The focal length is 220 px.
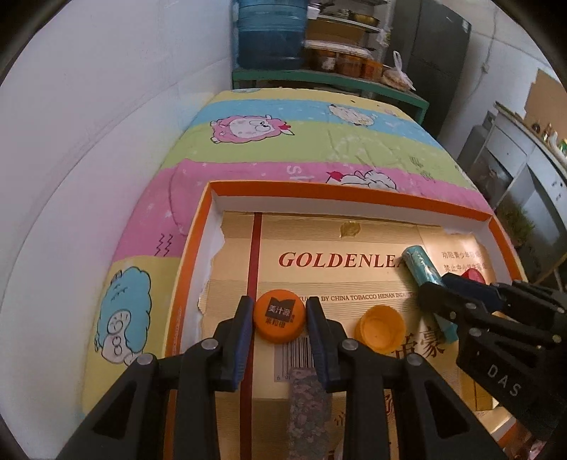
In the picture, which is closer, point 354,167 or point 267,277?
point 267,277

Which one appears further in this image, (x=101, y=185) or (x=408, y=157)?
(x=408, y=157)

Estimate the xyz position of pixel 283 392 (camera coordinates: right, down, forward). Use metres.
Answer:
(0.001, 0.077, 0.097)

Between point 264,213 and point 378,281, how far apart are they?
0.334 feet

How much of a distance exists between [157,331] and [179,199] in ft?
0.400

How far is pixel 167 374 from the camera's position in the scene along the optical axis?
0.213 feet

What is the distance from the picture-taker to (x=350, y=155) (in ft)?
0.802

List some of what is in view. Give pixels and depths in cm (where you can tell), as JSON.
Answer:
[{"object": "striped cartoon quilt", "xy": [319, 142], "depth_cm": 26.0}, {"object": "white wall", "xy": [89, 142]}, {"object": "grey patterned block", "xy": [308, 407], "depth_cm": 9.0}, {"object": "orange-rimmed tray", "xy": [347, 191], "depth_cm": 15.6}, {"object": "orange bottle cap", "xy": [279, 316], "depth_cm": 11.3}, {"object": "upturned yellow cap", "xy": [381, 323], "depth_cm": 11.3}]

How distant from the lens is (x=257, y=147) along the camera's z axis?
9.60 inches

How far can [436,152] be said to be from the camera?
305mm

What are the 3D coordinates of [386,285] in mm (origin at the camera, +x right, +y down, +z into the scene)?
(74, 27, 139)

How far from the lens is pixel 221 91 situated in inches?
18.87

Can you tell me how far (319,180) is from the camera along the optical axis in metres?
0.206

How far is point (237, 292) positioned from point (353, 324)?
73 millimetres

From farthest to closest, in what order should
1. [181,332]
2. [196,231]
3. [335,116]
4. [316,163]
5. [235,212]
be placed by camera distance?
[335,116]
[316,163]
[235,212]
[196,231]
[181,332]

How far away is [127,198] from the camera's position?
17.4cm

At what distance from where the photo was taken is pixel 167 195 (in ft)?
0.620

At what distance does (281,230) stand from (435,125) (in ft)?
7.382
